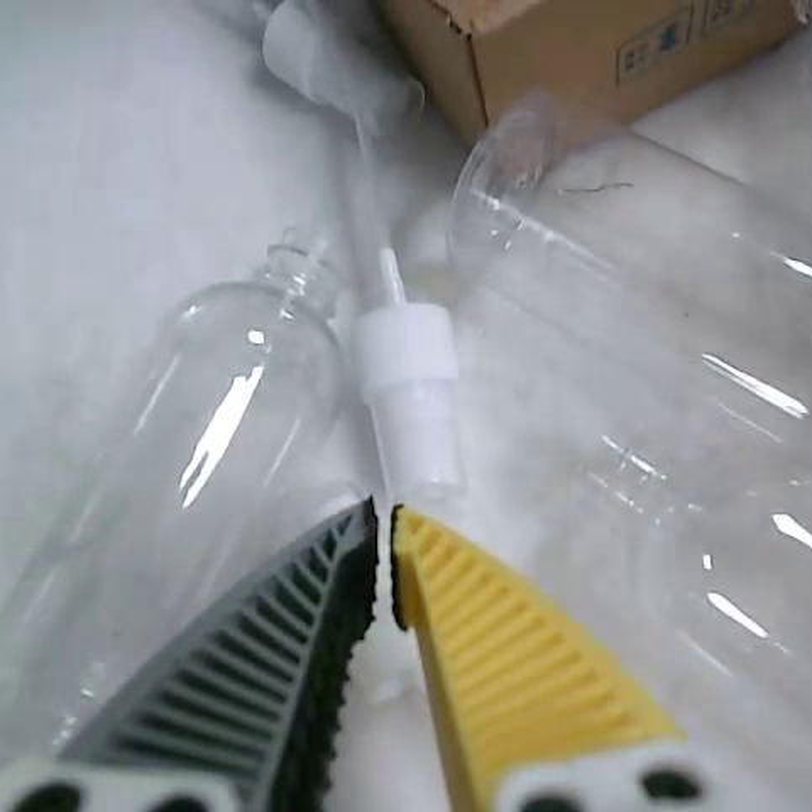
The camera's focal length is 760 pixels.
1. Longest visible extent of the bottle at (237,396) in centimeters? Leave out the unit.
14.3
